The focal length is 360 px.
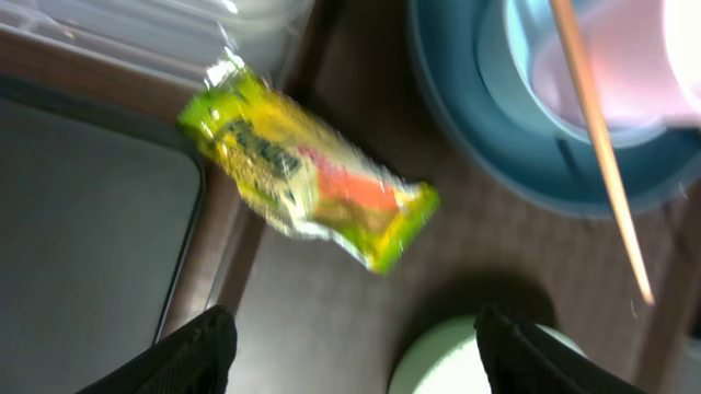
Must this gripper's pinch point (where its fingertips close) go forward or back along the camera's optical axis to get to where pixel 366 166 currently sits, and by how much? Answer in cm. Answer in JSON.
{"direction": "forward", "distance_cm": 8.6}

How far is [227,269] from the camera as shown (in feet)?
0.612

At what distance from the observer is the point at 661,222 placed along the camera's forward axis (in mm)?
247

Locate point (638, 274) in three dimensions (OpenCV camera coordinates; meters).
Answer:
(0.142, 0.038, 0.175)

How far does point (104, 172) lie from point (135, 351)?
9.2 centimetres

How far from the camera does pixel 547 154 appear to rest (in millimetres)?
220

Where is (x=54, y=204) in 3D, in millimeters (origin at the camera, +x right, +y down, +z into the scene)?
(-144, 3, 169)

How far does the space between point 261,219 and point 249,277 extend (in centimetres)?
3.2

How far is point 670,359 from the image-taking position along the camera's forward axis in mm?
240

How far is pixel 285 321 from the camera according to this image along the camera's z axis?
19.4 cm

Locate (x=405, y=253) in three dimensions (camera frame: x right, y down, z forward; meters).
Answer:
(0.031, 0.033, 0.208)

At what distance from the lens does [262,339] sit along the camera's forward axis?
0.192 meters

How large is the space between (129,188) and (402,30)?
0.169 metres

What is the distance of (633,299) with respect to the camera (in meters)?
0.245

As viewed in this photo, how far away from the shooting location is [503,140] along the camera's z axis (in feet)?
0.700

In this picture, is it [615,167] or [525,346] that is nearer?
[525,346]

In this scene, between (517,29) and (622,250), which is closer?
(517,29)

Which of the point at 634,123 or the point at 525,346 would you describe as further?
the point at 634,123

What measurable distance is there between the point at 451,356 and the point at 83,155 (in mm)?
205

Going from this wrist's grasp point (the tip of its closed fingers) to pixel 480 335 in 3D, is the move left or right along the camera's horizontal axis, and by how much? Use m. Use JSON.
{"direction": "right", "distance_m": 0.036}

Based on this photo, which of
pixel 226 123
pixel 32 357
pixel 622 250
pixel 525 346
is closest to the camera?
pixel 525 346

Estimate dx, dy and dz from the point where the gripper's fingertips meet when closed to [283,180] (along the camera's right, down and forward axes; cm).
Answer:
(-3.2, -4.2, 7.3)

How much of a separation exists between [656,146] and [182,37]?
0.879 ft

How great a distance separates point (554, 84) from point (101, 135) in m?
0.226

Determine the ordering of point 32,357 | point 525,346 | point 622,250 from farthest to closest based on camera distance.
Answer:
point 622,250
point 32,357
point 525,346

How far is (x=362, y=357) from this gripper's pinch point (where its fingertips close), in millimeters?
124

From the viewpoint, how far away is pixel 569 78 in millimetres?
169
